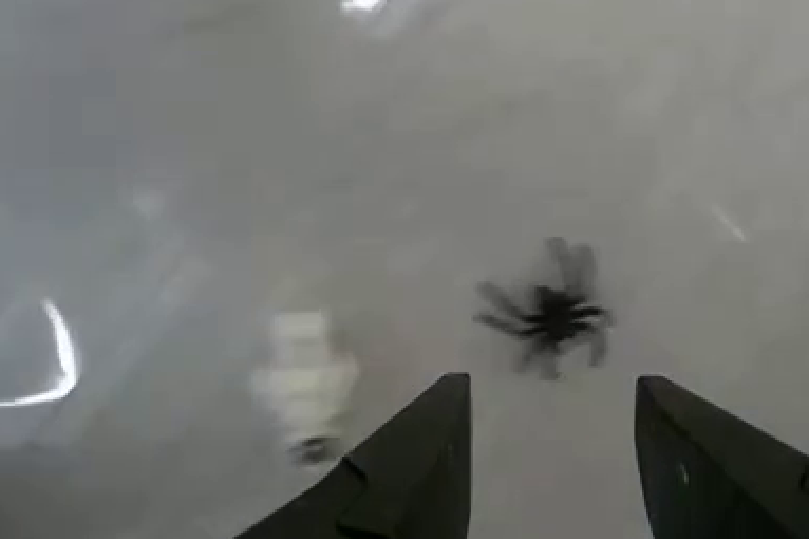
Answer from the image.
> How far across, left or right, is the black spider from the jaws?
0.7 cm right
> if the hand moves 3 cm straight ahead, does it still fall short of the black spider
Yes
